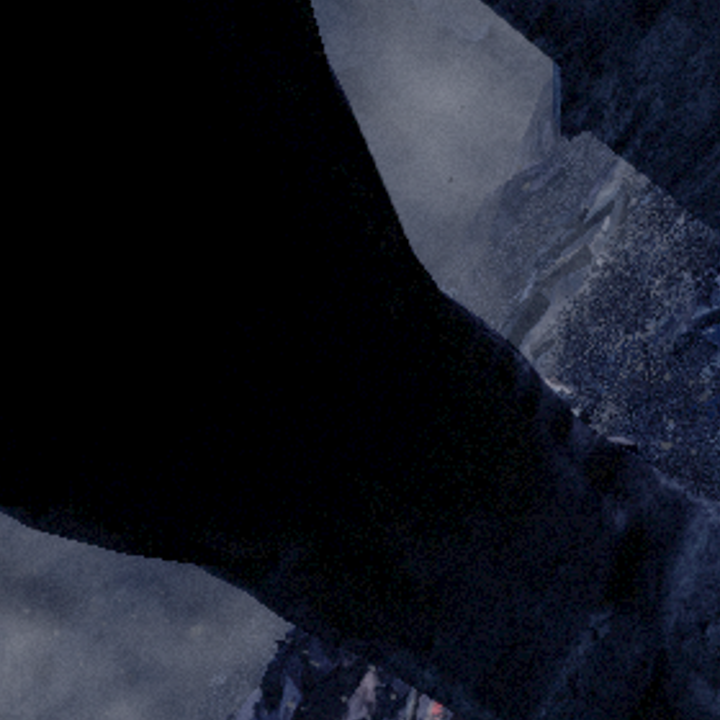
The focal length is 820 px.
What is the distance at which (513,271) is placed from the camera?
11485 millimetres

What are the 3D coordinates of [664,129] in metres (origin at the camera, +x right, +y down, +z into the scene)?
(1.59, -1.20, 4.35)

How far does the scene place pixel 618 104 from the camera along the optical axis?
432 cm

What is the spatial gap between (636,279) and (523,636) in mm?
6000

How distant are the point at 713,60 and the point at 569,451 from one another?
2.94 meters

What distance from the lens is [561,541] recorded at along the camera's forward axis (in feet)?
6.98

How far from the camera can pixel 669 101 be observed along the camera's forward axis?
429cm

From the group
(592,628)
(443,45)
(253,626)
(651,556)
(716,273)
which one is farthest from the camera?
(443,45)

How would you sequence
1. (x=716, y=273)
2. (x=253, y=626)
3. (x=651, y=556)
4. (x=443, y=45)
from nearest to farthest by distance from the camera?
(x=651, y=556) → (x=716, y=273) → (x=253, y=626) → (x=443, y=45)

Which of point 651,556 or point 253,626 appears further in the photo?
point 253,626

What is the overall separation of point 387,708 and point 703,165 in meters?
5.16

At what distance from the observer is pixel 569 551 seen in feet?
7.00

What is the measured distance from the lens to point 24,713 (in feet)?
42.5

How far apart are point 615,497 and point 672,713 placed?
1.88 ft

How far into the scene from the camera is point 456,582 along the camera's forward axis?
200 centimetres

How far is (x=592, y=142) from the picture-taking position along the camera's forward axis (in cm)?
1196

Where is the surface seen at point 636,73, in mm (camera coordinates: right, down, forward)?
(1407, -1462, 4251)

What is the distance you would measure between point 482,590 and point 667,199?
6961 mm

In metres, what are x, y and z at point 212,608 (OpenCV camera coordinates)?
(-2.53, 4.23, 13.92)

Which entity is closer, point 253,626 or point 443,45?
point 253,626

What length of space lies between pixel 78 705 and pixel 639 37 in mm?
12984

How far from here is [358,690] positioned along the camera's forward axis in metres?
7.66
